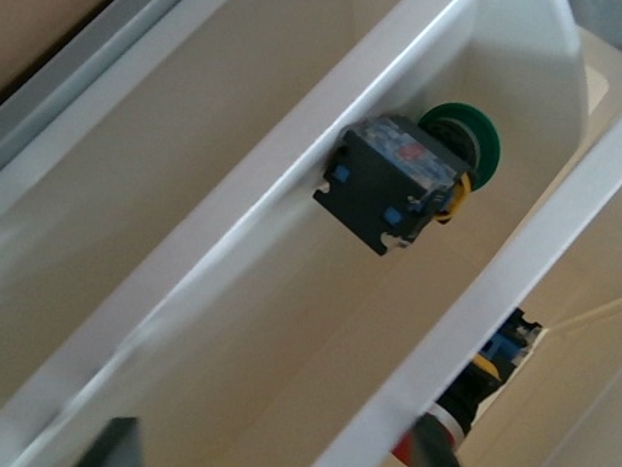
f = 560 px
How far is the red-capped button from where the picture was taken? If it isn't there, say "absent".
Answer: Around 21.9 cm.
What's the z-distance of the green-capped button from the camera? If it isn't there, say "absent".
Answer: Around 16.1 cm.
